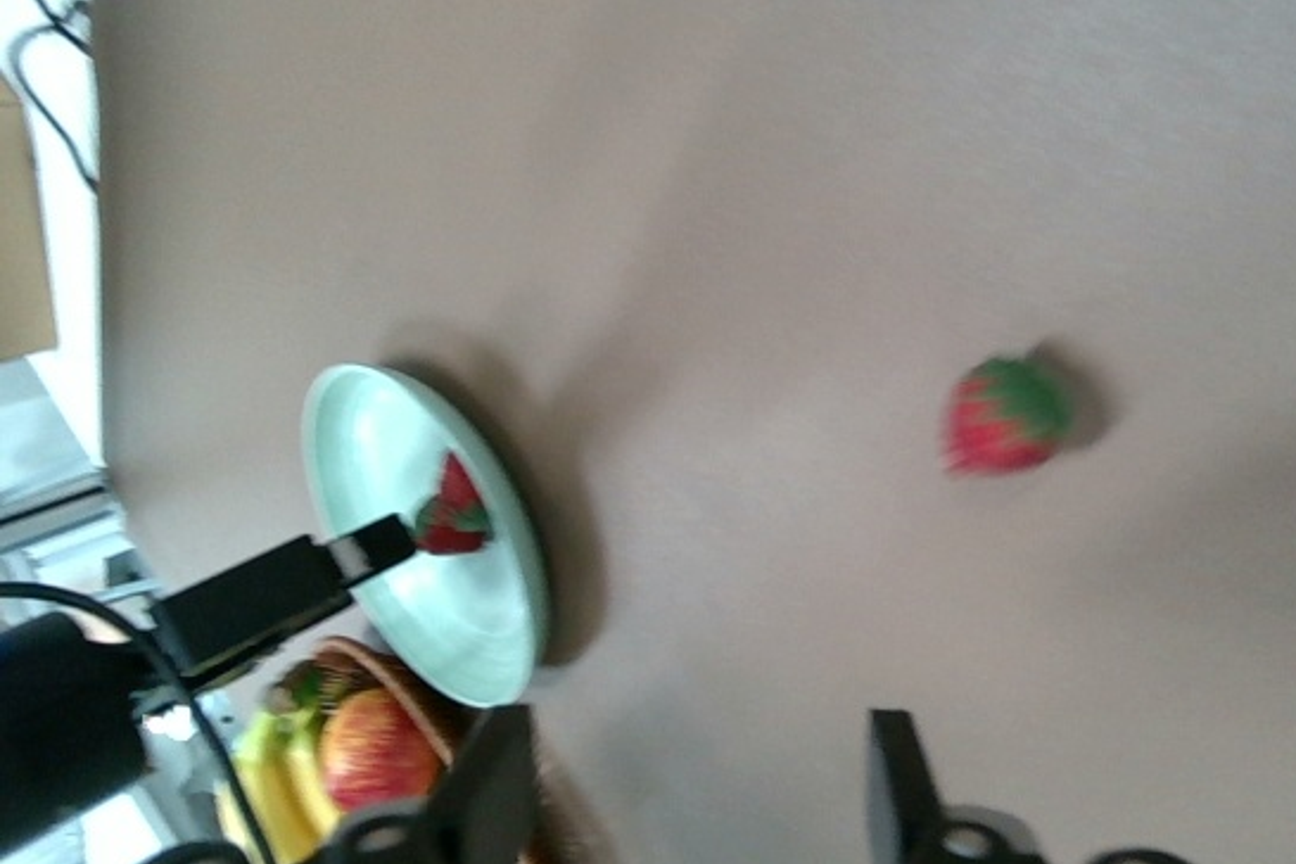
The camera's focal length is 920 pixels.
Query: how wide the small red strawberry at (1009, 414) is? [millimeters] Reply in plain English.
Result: A gripper closing on the small red strawberry at (1009, 414) needs an opening of about 34 millimeters.
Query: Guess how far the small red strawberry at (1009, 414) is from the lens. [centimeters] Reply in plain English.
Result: From where the picture was taken, the small red strawberry at (1009, 414) is about 26.0 centimeters away.
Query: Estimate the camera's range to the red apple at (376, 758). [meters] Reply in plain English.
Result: The camera sees the red apple at (376, 758) at a depth of 0.592 meters.
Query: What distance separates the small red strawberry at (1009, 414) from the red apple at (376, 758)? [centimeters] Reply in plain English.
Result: As the crow flies, the small red strawberry at (1009, 414) to the red apple at (376, 758) is 51.3 centimeters.
